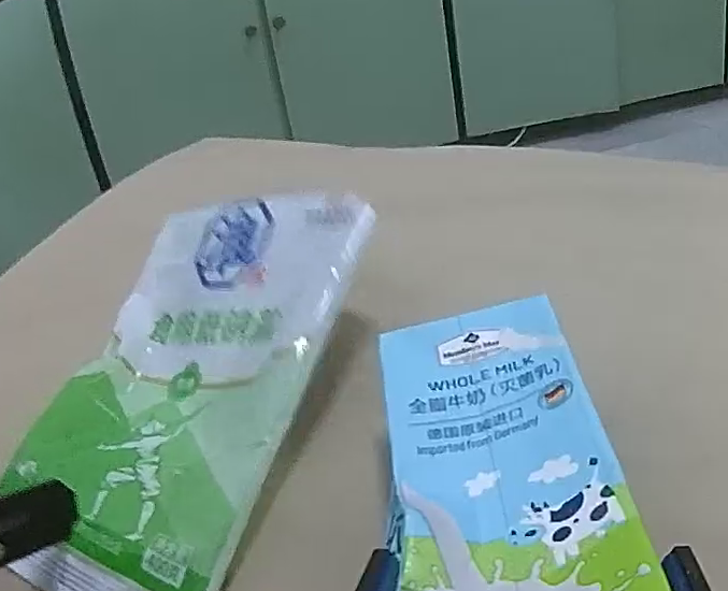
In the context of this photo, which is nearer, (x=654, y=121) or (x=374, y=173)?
(x=374, y=173)

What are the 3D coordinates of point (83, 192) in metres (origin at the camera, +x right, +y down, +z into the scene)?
(-0.648, -0.245, 1.400)

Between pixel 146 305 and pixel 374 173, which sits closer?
pixel 146 305

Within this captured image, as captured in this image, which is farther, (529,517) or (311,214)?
(311,214)

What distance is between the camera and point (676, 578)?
3.60 inches

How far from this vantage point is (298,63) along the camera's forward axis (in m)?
1.438

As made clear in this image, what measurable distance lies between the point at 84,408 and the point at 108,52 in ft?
4.240

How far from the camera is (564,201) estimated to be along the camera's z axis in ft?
0.972

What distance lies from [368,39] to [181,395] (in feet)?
4.553

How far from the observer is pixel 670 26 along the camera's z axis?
1650 millimetres

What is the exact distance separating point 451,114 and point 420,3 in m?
0.302

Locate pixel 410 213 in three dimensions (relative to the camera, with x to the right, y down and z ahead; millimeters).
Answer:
(21, -40, 318)

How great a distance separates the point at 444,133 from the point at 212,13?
25.96 inches

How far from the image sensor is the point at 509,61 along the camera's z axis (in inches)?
62.16

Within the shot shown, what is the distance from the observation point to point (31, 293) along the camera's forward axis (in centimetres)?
36.4

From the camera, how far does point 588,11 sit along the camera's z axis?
156.2 cm

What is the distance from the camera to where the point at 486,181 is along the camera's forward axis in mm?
332
